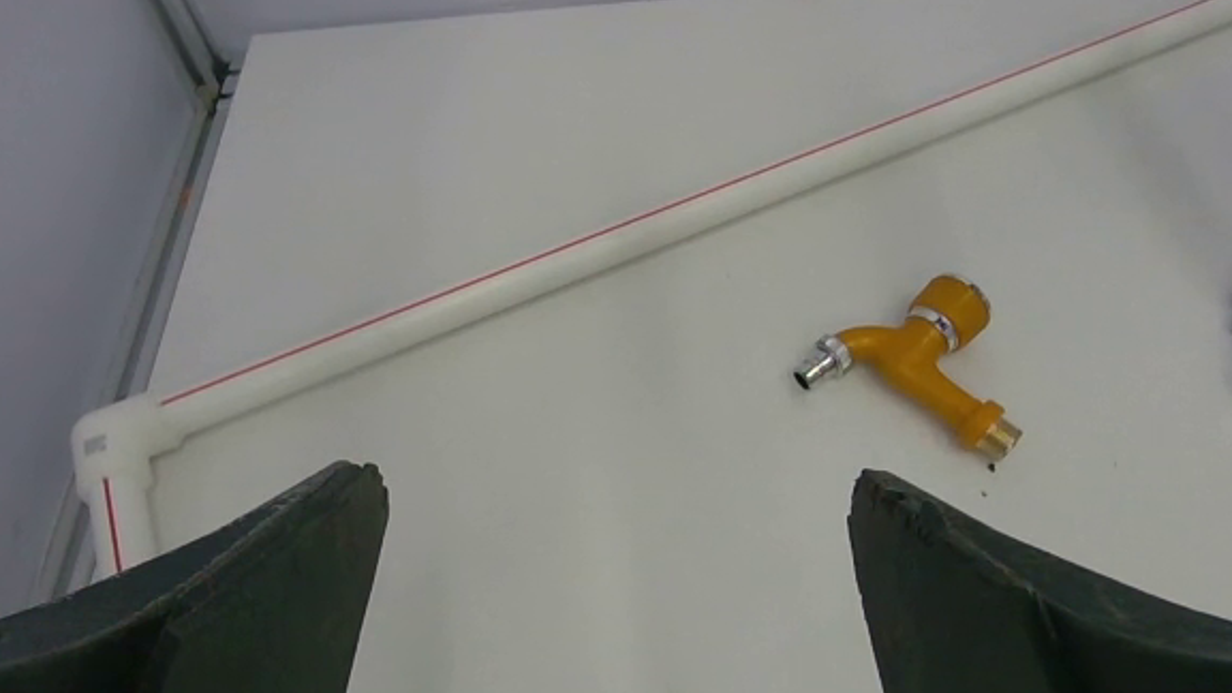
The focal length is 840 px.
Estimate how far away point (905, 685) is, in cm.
12.1
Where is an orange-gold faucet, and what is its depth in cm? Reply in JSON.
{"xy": [920, 356], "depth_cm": 43.9}
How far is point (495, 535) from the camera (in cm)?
41.8
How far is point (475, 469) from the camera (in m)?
0.440
